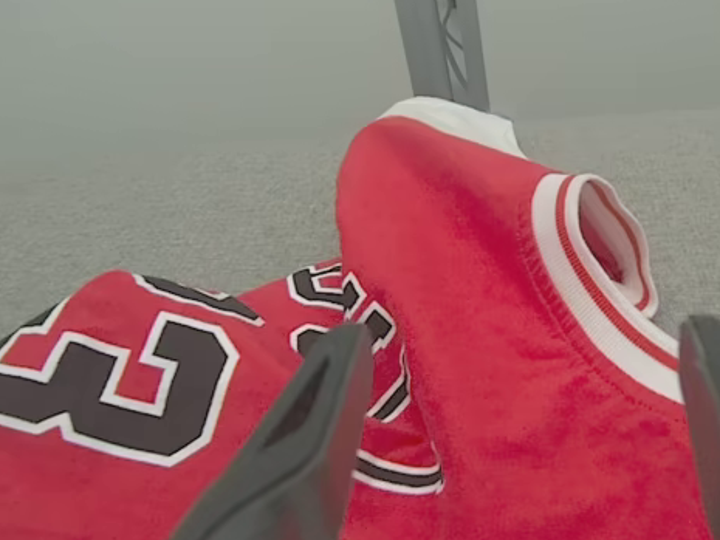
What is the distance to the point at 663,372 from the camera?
18.5cm

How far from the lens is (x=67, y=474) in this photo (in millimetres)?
209

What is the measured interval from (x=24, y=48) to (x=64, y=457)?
2.181 ft

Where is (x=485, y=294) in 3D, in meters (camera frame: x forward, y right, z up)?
(0.221, 0.036, -0.007)

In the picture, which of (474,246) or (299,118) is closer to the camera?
(474,246)

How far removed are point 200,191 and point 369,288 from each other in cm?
20.0

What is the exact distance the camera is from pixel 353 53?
71.1cm

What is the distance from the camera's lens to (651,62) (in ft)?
2.135

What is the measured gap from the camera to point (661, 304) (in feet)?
0.834

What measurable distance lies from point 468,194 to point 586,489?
0.110 meters

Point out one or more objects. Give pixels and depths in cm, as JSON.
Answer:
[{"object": "neckline", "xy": [593, 260], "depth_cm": 21.1}]

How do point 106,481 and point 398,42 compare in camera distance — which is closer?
point 106,481

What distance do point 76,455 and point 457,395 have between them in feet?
0.321

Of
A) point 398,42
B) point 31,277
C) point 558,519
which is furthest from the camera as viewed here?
point 398,42

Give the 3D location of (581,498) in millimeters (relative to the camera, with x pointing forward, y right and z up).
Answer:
(172, 51, -54)

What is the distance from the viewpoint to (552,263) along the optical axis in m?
0.213

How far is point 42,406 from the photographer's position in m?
0.217

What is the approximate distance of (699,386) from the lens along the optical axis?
0.291 ft
